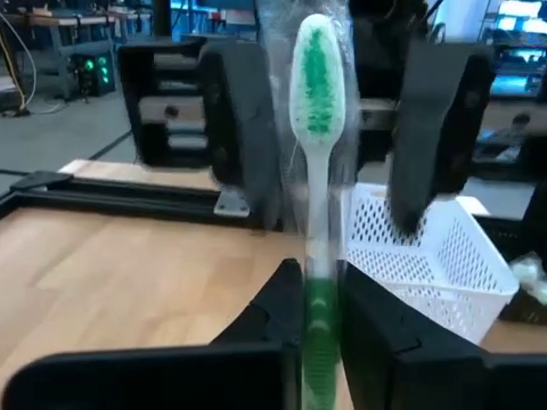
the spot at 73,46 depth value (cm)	427
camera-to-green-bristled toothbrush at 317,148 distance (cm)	10
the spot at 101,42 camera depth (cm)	453
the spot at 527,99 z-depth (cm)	14
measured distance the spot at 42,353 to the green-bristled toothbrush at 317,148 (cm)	33
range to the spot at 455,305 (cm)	30
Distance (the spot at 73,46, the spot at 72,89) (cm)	53
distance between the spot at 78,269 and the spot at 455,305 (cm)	39
